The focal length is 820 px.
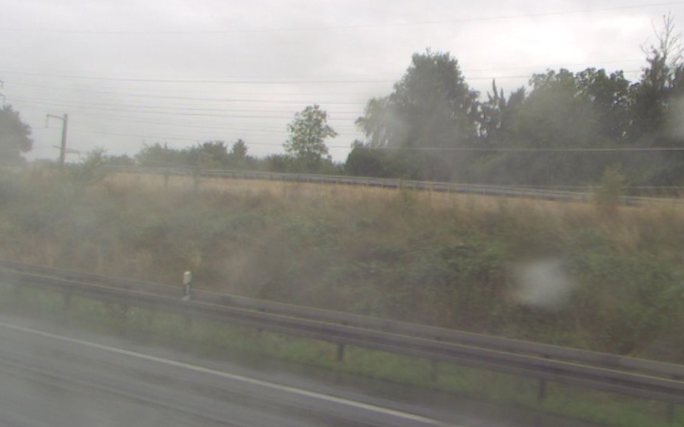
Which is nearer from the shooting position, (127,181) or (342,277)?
(342,277)

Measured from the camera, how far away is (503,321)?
16.8 meters

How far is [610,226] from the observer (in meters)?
19.9

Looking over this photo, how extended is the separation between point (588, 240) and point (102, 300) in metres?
11.2

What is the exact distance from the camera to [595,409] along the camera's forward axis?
11.4 m

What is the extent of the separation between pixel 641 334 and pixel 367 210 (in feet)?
36.8

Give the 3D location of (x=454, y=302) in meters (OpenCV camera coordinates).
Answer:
(2.46, 1.86, 17.70)

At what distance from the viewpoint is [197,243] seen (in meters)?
24.4

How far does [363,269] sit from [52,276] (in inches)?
399

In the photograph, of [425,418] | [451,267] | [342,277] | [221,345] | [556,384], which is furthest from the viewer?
[342,277]

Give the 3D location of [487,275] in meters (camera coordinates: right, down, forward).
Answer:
(3.31, 1.33, 18.38)

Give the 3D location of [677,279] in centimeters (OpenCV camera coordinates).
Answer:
(687, 128, 1618)

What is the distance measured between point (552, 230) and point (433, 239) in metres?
3.02

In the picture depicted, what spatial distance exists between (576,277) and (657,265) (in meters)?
1.72

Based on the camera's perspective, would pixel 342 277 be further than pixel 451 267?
Yes

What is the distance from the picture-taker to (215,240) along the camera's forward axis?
2477 centimetres

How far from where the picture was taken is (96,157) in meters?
28.5

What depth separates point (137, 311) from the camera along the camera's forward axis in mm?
17867

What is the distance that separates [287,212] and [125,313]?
338 inches

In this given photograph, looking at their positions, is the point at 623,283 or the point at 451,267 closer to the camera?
the point at 623,283

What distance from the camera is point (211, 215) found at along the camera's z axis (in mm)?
26124

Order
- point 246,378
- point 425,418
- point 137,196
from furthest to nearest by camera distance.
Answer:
point 137,196, point 246,378, point 425,418

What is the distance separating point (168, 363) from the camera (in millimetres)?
12197
